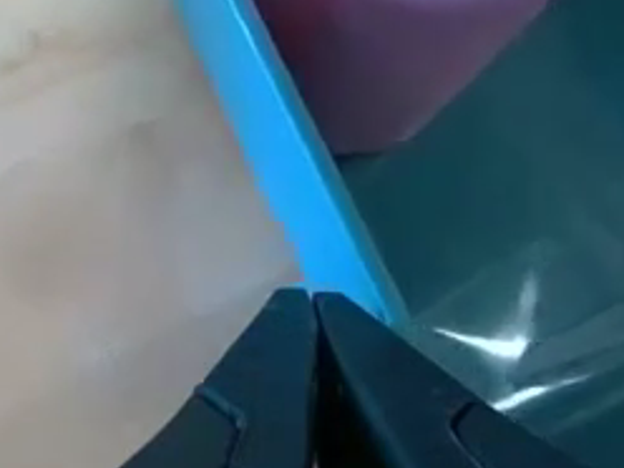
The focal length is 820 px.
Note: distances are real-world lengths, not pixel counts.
the spot at pixel (446, 451) to the spot at pixel (479, 459) dist ... 0.1 inches
the spot at pixel (368, 41) depth estimate ... 5.2 inches
d(the spot at pixel (368, 41), the spot at pixel (111, 278)) ... 2.9 inches
farther item, the spot at pixel (54, 106) vs the spot at pixel (527, 16) ... the spot at pixel (54, 106)
far object the spot at pixel (111, 278) vs the spot at pixel (386, 18) ... the spot at pixel (111, 278)
camera depth of the spot at pixel (446, 451) ... 2.6 inches
the spot at pixel (479, 459) distance to camera ... 2.6 inches
